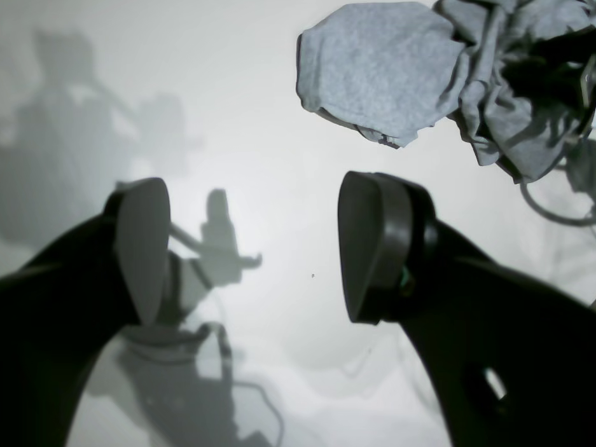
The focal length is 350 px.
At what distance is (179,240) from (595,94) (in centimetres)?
45.2

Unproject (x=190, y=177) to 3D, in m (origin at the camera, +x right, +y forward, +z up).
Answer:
(-0.119, 0.372, 0.051)

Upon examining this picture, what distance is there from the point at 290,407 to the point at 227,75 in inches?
15.58

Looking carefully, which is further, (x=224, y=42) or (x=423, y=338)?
(x=224, y=42)

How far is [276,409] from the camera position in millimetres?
410

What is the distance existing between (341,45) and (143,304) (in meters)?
0.39

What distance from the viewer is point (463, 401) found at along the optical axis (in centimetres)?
7.3

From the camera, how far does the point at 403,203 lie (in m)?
0.08

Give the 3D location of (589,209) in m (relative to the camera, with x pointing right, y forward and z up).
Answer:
(0.410, 0.530, 0.020)

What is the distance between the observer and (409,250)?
0.08 meters

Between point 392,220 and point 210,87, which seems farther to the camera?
point 210,87

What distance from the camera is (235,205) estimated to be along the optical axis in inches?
15.24

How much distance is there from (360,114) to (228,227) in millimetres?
197

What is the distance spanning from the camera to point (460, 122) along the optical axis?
46.6 cm

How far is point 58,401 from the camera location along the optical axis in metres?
0.06

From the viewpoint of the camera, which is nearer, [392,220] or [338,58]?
[392,220]

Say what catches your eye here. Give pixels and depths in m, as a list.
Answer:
- t-shirt (382, 64): 0.404 m

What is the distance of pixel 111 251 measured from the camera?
0.245ft
